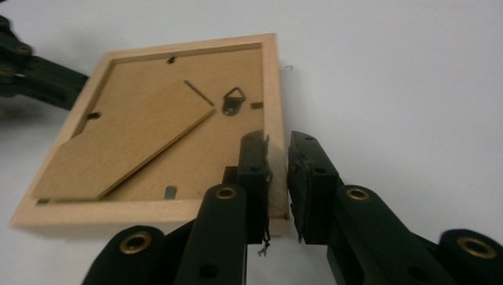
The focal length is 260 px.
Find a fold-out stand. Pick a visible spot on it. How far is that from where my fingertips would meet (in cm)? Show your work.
Where the fingertips would meet: at (271, 157), depth ≈ 11.2 cm
Fold-out stand: at (129, 143), depth ≈ 11.2 cm
Forward = object depth − fingertip depth = 11.2 − 11.2 = 0.0 cm
Right of the fingertips ≈ -6.2 cm
Down from the fingertips ≈ -0.6 cm
Distance = √(forward² + right² + down²) = √(0.0² + (-6.2)² + (-0.6)²) = 6.2 cm
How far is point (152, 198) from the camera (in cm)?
9.7
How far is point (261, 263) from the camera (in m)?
0.116
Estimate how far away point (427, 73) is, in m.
0.169
